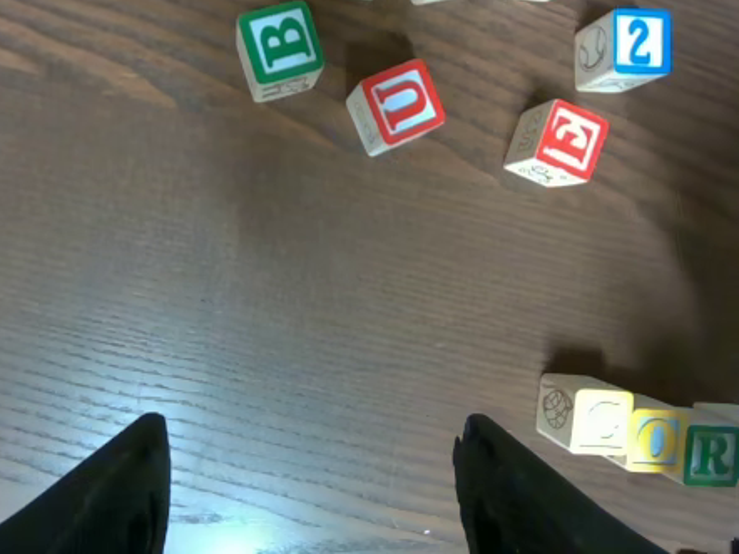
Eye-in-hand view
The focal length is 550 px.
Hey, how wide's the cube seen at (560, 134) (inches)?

1.5

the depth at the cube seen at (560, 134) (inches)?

9.6

